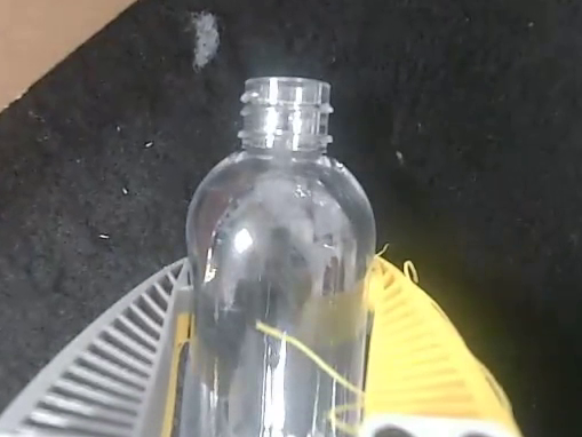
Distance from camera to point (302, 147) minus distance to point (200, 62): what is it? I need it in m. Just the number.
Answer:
-0.031
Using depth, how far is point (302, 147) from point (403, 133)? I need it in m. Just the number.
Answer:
0.040
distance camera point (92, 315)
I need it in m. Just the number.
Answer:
0.149
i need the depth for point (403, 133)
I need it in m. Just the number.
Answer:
0.135
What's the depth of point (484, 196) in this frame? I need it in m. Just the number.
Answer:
0.136
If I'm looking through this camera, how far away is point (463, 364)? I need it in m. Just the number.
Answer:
0.092
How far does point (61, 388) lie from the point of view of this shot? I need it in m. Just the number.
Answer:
0.085
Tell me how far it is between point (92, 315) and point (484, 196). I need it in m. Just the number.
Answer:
0.113
